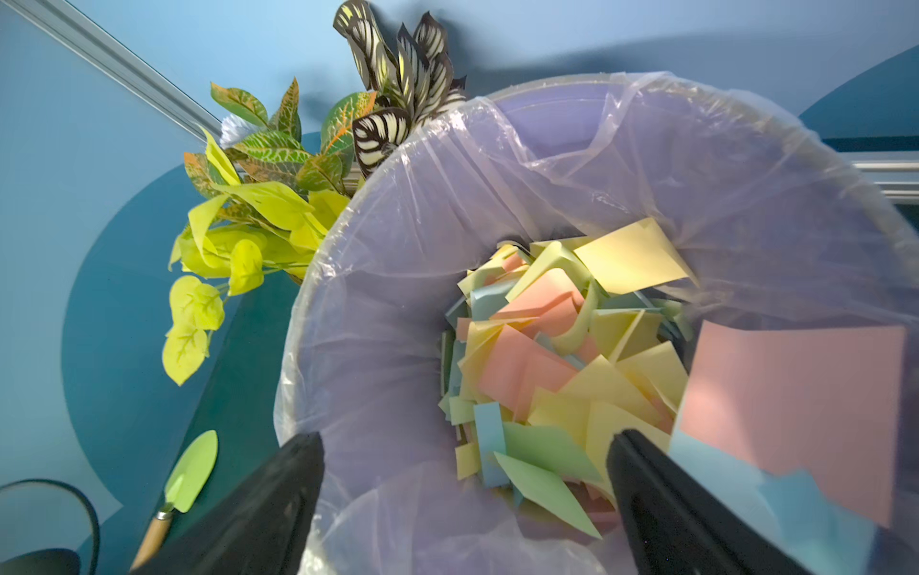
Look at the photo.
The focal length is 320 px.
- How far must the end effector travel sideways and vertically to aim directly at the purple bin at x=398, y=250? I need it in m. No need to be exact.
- 0.04 metres to the left, 0.01 metres up
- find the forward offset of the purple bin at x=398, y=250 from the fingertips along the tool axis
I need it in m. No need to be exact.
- approximately 0.14 metres
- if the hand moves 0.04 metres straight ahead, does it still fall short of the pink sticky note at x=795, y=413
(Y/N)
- N
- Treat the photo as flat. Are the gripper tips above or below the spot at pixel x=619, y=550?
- above
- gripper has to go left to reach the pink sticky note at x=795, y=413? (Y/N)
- N
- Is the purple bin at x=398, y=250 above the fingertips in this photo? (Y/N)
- Y
